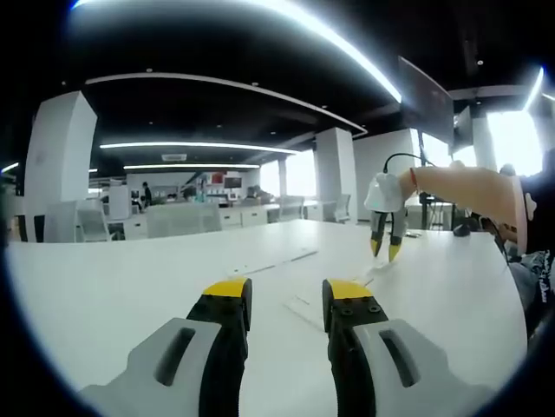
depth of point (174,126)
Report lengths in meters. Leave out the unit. 3.21
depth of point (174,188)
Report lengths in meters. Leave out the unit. 4.89
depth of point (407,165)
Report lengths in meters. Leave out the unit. 3.73
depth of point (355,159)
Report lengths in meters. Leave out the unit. 4.90
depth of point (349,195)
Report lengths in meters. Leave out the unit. 3.42
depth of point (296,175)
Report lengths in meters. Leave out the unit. 5.17
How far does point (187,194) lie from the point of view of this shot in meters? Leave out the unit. 4.82
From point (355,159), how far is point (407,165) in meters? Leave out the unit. 1.56
